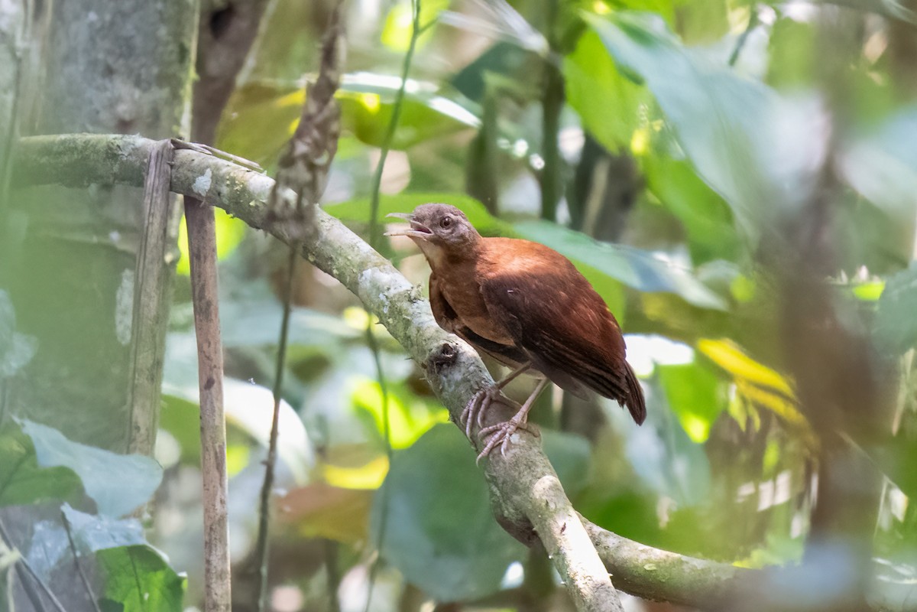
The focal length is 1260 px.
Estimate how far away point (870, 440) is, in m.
0.309
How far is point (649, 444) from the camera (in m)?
0.815
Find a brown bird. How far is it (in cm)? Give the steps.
Location: (520, 316)
Edge pixels: (395, 213), (639, 424)
Size in the image = √((639 - 395)² + (424 - 213)²) = 323 px
Actual size ≈ 15.5 cm
Distance from the camera = focal length × actual size / size in the image = 1260 × 15.5 / 323 = 60.5 cm
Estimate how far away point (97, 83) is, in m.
0.572
